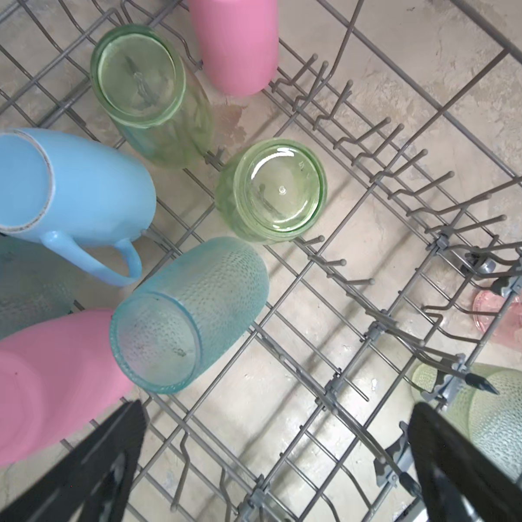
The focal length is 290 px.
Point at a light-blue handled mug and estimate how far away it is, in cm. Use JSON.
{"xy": [58, 191], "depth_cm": 17.7}
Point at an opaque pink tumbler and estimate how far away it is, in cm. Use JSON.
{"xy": [28, 390], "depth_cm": 15.8}
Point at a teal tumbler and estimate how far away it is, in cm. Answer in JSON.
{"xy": [179, 321], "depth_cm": 15.7}
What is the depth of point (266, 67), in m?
0.278
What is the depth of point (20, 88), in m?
0.324
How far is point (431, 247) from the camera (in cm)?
30.4
